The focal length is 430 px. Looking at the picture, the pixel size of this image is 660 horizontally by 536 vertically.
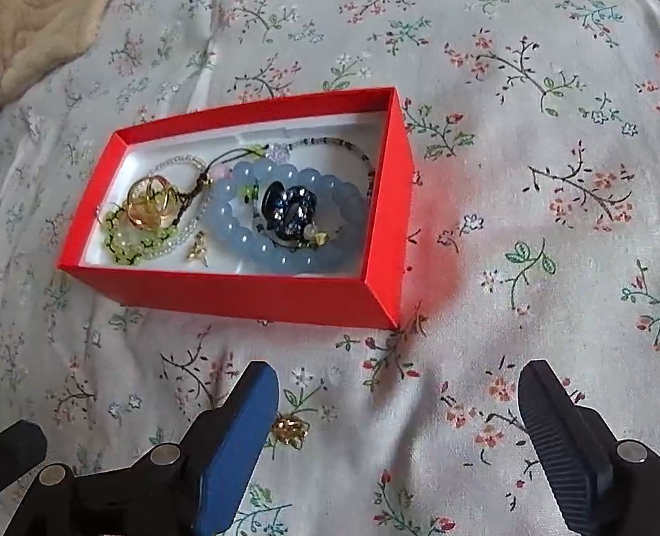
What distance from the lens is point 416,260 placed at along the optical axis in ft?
0.632

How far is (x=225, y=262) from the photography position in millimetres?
188

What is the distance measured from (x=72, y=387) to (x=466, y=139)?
0.935ft

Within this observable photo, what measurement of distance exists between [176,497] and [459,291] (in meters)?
0.140

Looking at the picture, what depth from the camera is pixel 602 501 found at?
0.185 ft

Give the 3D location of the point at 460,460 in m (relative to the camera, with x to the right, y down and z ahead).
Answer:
(0.049, 0.077, 0.150)

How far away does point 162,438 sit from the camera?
20.5cm

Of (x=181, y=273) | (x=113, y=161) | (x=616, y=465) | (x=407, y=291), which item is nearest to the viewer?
(x=616, y=465)

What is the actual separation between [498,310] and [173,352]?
167 mm

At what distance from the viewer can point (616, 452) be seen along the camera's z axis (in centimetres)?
6.3

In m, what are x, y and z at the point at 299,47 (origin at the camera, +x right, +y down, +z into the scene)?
(-0.027, -0.160, 0.281)

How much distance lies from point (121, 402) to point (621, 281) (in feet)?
0.879

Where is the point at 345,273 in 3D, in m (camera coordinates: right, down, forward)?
(0.006, 0.002, 0.159)

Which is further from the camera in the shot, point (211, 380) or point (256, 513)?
point (211, 380)

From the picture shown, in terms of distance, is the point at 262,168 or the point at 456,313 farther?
the point at 262,168

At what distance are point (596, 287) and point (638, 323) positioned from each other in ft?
0.082

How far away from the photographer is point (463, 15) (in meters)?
0.237

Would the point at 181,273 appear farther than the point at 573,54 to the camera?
No

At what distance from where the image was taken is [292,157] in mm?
199

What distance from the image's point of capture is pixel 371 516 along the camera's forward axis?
15.7cm

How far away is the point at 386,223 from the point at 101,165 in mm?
182

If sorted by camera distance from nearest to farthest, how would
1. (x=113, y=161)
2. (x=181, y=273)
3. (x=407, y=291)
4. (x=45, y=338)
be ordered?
1. (x=181, y=273)
2. (x=407, y=291)
3. (x=113, y=161)
4. (x=45, y=338)

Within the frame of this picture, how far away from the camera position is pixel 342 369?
18.5 centimetres
